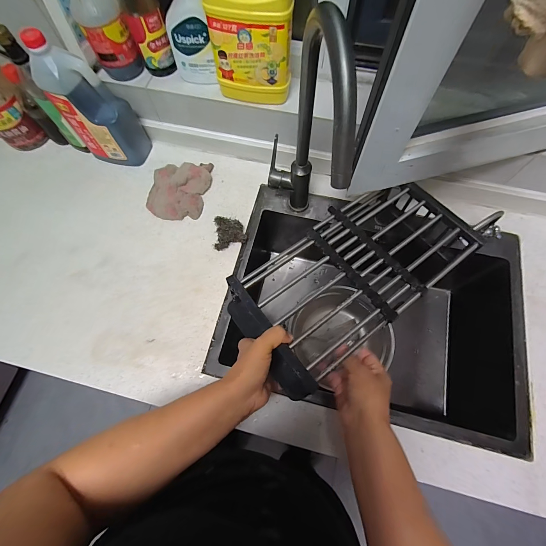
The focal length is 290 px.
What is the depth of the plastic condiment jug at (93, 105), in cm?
61.0
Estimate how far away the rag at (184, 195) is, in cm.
65.9
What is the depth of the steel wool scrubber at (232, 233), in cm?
62.8
